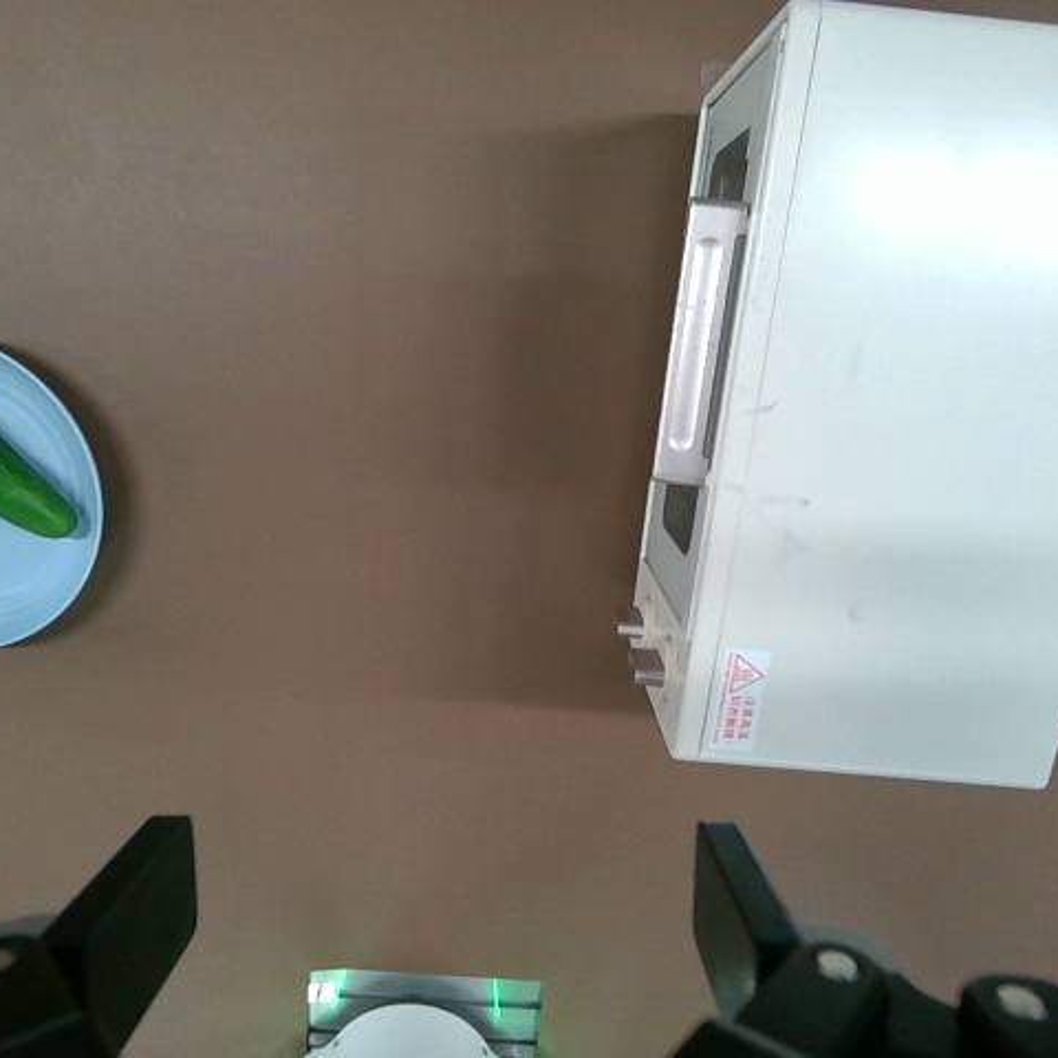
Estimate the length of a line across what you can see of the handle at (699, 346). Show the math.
Actual size ~ 13.3 cm
Endpoints: (680, 484), (721, 200)
Size in pixels = sqrt((721 - 680)**2 + (484 - 200)**2) = 287 px
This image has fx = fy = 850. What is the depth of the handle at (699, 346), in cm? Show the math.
Depth = focal length * actual size / size in pixels = 850 * 13.3 / 287 = 39.4 cm
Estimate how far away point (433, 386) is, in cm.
58.8
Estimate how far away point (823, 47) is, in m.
0.36
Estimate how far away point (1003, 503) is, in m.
0.41
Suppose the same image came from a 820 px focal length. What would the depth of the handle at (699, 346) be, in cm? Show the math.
Depth = focal length * actual size / size in pixels = 820 * 13.3 / 287 = 38.0 cm
